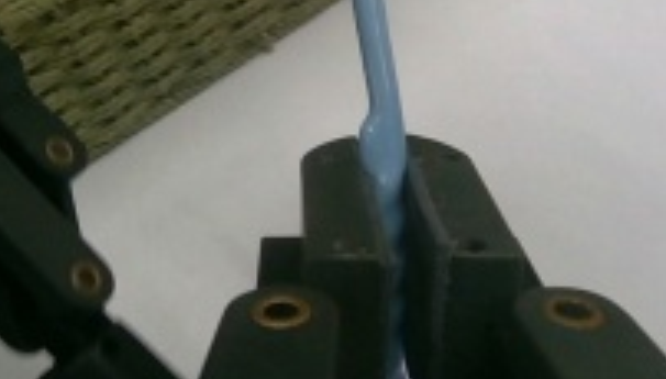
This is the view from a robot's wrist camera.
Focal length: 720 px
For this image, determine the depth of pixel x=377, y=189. Close to 0.096 m.
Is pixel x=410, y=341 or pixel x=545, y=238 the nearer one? Pixel x=410, y=341 is the nearer one.
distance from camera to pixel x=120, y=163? I'd say 0.291 m.
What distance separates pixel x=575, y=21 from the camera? Estimated at 0.300 m.
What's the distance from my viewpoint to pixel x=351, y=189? Depth: 0.093 m.
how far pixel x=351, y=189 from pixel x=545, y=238 Looks like 0.166 m.
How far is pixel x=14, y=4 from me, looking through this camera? I'd say 0.241 m.
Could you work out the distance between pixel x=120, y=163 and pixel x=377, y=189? They're about 0.217 m apart.
